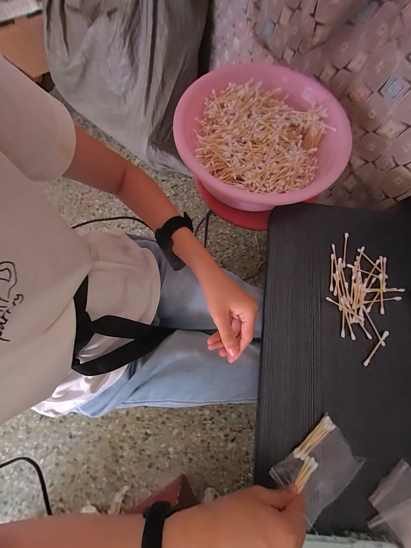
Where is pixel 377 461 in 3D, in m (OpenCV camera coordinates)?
(0.252, 0.275, 0.292)

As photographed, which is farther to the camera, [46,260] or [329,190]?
[329,190]

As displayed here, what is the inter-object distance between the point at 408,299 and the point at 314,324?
0.18m

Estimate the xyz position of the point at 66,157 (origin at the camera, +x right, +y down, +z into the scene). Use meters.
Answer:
(-0.150, -0.125, 0.214)

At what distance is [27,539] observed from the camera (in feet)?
0.69

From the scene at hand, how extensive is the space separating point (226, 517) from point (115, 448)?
0.69 m

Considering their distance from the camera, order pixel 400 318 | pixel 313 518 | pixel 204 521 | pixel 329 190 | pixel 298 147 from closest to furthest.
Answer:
pixel 204 521
pixel 313 518
pixel 400 318
pixel 298 147
pixel 329 190

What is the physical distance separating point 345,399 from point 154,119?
3.349ft

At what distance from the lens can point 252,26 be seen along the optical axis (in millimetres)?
692

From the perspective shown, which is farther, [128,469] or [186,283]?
[128,469]

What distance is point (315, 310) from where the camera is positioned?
34.6cm

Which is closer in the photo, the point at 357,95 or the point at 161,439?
the point at 357,95

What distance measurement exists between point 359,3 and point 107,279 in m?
0.70

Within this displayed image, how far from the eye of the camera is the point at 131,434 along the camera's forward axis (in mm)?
718

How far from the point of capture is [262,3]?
0.56m

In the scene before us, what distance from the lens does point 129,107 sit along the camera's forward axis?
78.5 cm

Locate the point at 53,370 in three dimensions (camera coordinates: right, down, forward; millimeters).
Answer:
(-177, 113, 233)

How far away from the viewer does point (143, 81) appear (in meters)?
0.72

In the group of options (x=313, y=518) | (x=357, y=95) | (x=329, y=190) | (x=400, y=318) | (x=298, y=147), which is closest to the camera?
(x=313, y=518)

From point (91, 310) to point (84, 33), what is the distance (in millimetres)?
945

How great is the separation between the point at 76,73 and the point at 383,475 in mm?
1341

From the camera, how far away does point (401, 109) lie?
40.2cm

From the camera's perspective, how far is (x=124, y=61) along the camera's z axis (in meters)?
0.69
